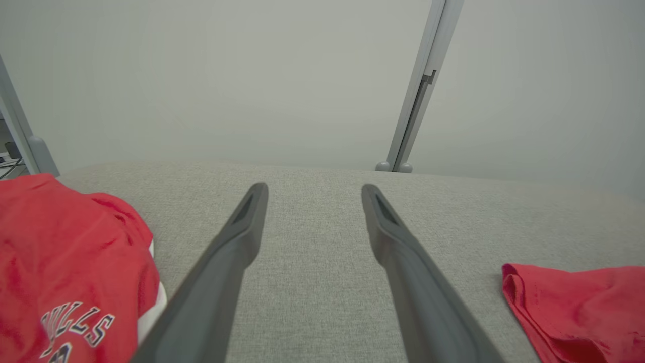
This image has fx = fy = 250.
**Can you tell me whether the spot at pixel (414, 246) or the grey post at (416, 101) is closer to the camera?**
Should be the spot at pixel (414, 246).

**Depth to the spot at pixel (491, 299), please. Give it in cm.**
Around 21.4 cm.

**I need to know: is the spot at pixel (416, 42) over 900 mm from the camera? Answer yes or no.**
no

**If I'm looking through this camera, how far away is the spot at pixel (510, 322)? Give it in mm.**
It's roughly 197 mm from the lens.

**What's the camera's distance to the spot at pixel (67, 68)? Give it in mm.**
Close to 551 mm.

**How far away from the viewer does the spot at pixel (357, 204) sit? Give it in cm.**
It's 32.0 cm away.

